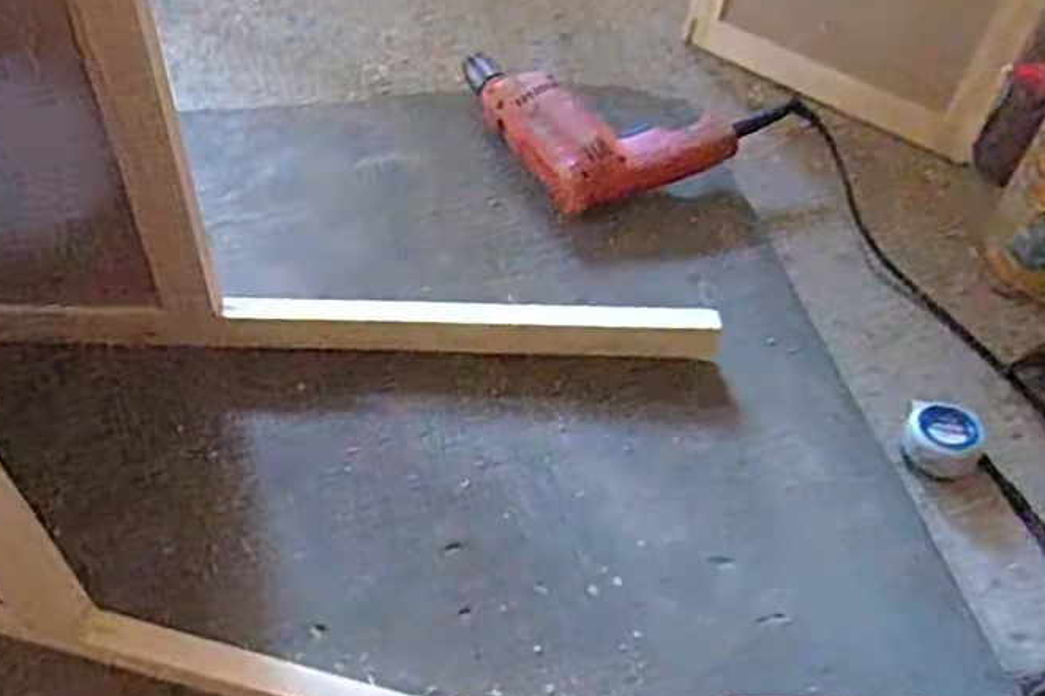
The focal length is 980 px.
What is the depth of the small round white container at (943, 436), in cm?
70.4
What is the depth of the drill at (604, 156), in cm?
92.3
